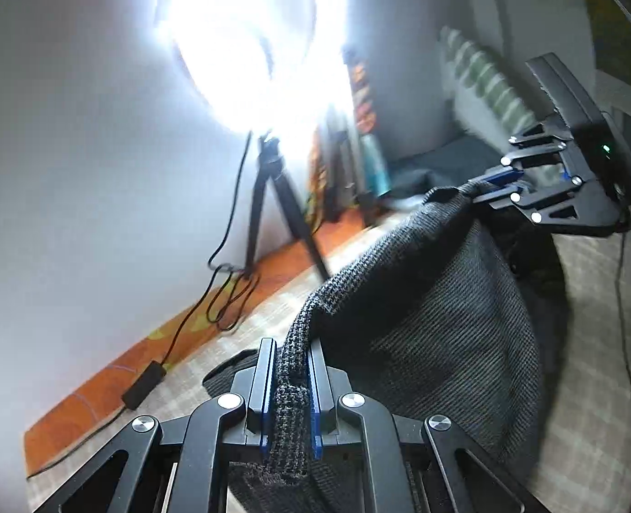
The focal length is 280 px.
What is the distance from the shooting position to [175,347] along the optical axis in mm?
303

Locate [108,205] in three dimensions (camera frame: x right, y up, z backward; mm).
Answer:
(-209, 56, -226)

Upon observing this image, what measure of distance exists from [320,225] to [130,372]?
0.377m

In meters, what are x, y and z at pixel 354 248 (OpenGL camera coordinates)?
(0.058, 0.011, -0.415)

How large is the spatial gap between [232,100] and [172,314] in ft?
0.874

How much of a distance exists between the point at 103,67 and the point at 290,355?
0.981 feet

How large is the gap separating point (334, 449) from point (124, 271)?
0.987 feet

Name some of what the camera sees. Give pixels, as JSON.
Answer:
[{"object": "pants", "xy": [428, 317]}, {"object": "checked bed cover", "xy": [589, 381]}]

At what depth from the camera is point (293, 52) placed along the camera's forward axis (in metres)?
0.267

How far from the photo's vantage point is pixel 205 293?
35.5 cm

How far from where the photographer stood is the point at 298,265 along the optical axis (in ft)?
1.332

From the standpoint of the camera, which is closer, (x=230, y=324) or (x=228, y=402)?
(x=228, y=402)

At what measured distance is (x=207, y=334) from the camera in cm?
31.3

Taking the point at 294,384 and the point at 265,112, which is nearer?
the point at 294,384

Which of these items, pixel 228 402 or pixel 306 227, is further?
pixel 306 227

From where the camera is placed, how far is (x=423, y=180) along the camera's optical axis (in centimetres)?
40.9

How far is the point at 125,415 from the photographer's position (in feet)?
0.744

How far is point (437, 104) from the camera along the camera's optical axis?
663 millimetres
